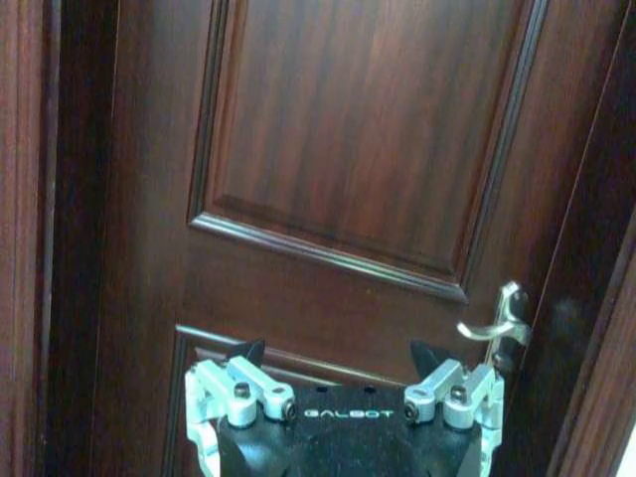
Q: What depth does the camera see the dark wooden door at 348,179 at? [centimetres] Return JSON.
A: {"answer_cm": 52}
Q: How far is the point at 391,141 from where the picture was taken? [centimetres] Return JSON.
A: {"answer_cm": 51}
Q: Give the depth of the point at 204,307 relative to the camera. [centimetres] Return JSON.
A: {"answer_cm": 54}
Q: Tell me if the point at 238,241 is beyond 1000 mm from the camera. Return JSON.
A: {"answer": false}
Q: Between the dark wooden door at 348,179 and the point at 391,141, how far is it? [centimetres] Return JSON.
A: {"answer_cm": 8}
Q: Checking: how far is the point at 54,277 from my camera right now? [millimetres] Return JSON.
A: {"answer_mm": 417}
